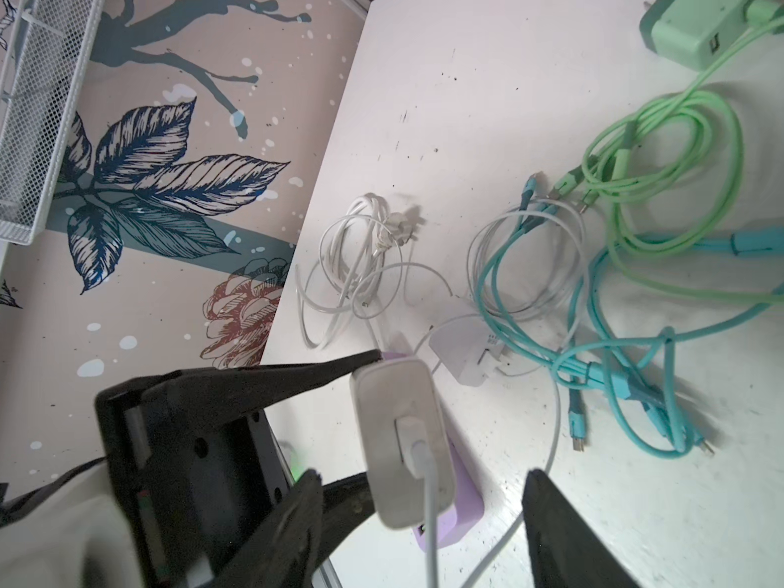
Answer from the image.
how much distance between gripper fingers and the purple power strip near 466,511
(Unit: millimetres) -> 177 millimetres from the fingertips.
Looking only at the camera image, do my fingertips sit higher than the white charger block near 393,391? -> No.
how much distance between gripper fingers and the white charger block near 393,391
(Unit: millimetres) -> 27 millimetres from the fingertips.
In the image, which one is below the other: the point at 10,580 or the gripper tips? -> The point at 10,580 appears below the gripper tips in the image.
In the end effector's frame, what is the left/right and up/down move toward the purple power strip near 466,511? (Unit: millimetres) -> Move the gripper 33 millimetres to the right and 151 millimetres down.
